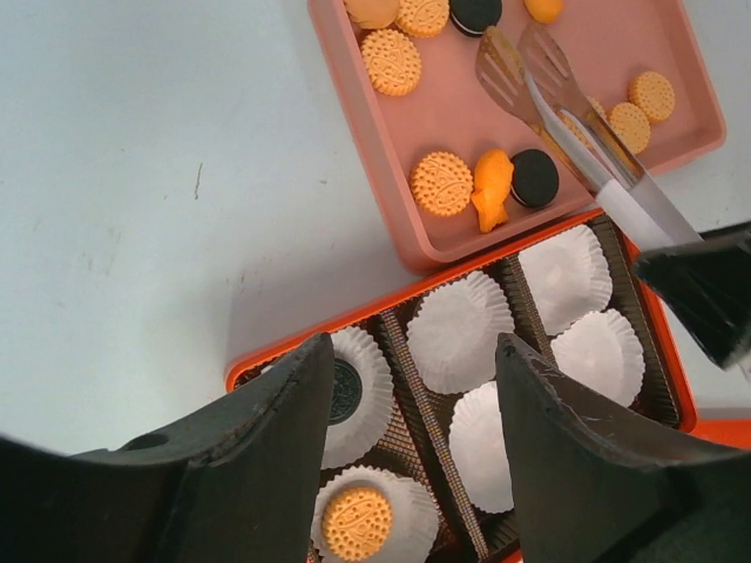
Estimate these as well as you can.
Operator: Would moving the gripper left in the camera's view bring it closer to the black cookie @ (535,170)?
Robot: no
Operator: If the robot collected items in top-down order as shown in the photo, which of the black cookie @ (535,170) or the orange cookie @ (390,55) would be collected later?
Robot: the black cookie
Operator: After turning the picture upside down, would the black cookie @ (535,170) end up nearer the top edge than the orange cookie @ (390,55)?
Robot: yes
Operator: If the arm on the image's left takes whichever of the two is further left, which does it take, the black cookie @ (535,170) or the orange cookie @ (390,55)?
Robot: the orange cookie
